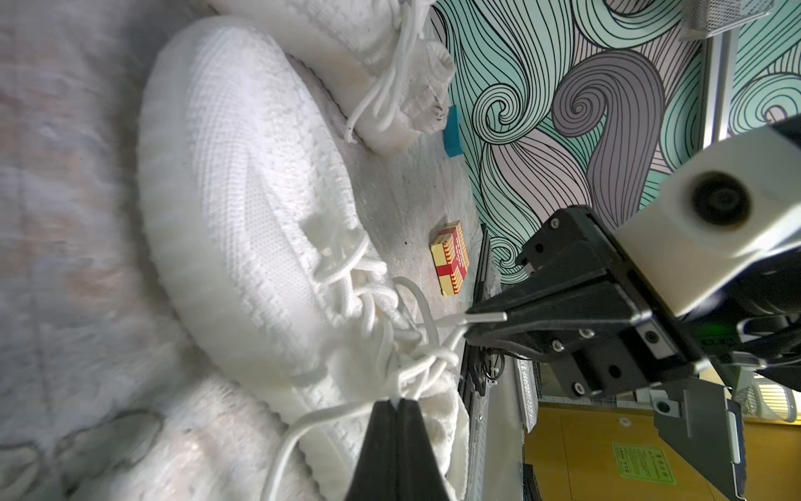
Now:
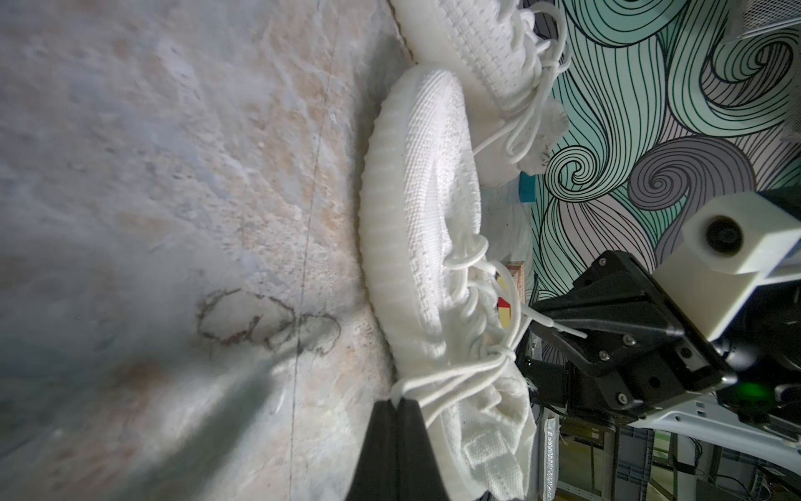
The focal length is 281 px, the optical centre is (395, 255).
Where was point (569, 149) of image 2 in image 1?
[490, 89]
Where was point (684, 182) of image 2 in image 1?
[602, 101]
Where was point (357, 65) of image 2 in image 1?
[89, 41]
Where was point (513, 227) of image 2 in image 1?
[443, 186]
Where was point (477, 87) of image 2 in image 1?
[325, 40]
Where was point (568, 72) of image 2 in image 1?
[471, 2]
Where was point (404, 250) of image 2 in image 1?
[227, 291]
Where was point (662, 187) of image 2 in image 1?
[583, 111]
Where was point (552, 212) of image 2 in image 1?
[487, 158]
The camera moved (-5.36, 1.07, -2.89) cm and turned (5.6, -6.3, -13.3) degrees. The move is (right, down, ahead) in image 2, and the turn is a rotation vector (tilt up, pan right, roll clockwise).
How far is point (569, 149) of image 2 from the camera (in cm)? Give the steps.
Match in image 1: (490, 89)
Lens distortion: small, but non-square pixels can throw off triangulation
Depth ≈ 62.2 cm
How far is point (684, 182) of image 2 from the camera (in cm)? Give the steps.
Match in image 1: (602, 101)
Lens distortion: small, but non-square pixels can throw off triangulation
Depth ≈ 54.6 cm
